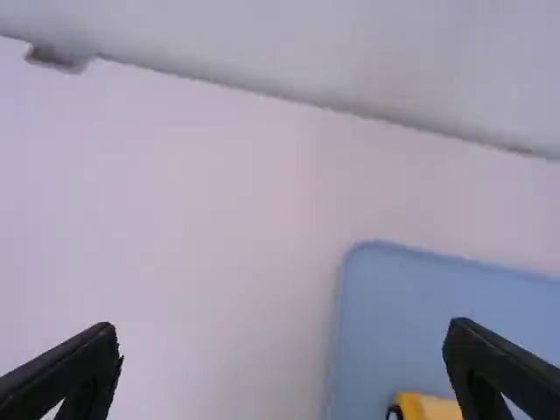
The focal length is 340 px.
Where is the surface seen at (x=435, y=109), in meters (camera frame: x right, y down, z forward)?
(0.185, -0.125, 0.410)

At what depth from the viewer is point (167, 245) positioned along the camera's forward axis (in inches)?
12.55

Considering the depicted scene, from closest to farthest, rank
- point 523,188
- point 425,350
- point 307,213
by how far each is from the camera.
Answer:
point 425,350, point 307,213, point 523,188

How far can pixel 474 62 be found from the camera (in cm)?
34.8

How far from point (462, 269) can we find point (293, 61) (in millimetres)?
286

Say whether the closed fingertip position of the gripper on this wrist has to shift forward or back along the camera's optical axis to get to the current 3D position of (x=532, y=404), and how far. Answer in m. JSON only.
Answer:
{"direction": "back", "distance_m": 0.032}

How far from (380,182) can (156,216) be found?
239 mm

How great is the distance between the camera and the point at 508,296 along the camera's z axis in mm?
336

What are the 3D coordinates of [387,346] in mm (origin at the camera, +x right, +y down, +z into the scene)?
(93, 117, 300)

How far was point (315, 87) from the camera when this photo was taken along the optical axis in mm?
413

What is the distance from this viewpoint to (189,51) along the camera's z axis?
39.9cm

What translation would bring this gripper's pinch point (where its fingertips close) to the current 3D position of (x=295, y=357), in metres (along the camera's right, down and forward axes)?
(0.011, 0.087, 0.197)

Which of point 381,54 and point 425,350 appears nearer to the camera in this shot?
point 425,350

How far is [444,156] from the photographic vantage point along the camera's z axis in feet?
1.346

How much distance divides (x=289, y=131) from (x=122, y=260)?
0.728 feet

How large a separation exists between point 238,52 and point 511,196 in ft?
1.172

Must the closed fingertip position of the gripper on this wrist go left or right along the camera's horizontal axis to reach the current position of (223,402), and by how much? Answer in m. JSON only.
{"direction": "left", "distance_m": 0.046}

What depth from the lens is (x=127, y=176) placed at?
0.344 meters

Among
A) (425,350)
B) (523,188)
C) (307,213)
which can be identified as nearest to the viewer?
(425,350)

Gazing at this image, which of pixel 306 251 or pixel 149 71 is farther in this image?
pixel 149 71

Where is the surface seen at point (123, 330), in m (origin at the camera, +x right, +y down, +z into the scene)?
(-0.130, 0.096, 0.283)

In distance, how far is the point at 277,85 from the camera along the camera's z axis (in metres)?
0.420

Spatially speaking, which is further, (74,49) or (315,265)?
(74,49)

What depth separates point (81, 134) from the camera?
14.08 inches

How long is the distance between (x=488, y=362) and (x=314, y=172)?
0.310 m

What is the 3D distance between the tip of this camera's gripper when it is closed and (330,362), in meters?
0.222

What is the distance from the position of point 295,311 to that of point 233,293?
5.8cm
